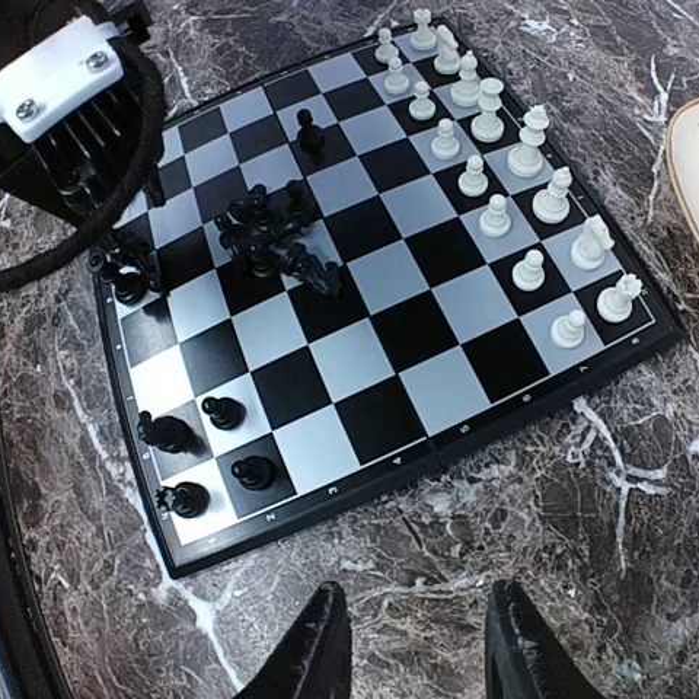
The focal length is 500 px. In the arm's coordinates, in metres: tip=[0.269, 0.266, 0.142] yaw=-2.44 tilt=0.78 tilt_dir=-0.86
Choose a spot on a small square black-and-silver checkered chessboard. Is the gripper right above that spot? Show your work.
Small square black-and-silver checkered chessboard: pixel (366, 386)
Where the gripper would land: (423, 555)
Error right in the image ≈ -0.026 m
Error up in the image ≈ 0.078 m
Image right, in the arm's axes = (cos(yaw), sin(yaw)) = (cos(-2.44), sin(-2.44)) = (-0.764, -0.645)
Image up, in the arm's axes = (-sin(yaw), cos(yaw)) = (0.645, -0.764)
Move = error right × image right + error up × image up = -0.026 × (-0.764, -0.645) + 0.078 × (0.645, -0.764) = (0.070, -0.043) m
Goal = tip + move = (0.269, 0.266) + (0.070, -0.043) = (0.339, 0.223) m
Length of the move = √(0.070² + (-0.043)²) = 0.082 m
Lined up (within 0.02 m)? 0.082 ≥ 0.02, so no
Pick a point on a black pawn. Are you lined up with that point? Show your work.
Black pawn: pixel (227, 414)
Where the gripper would land: (423, 555)
Error right in the image ≈ -0.090 m
Error up in the image ≈ 0.063 m
Image right, in the arm's axes = (cos(yaw), sin(yaw)) = (cos(-2.44), sin(-2.44)) = (-0.764, -0.645)
Image up, in the arm's axes = (-sin(yaw), cos(yaw)) = (0.645, -0.764)
Move = error right × image right + error up × image up = -0.090 × (-0.764, -0.645) + 0.063 × (0.645, -0.764) = (0.109, 0.010) m
Goal = tip + move = (0.269, 0.266) + (0.109, 0.010) = (0.378, 0.276) m
Length of the move = √(0.109² + 0.010²) = 0.109 m
Lined up (within 0.02 m)? 0.109 ≥ 0.02, so no
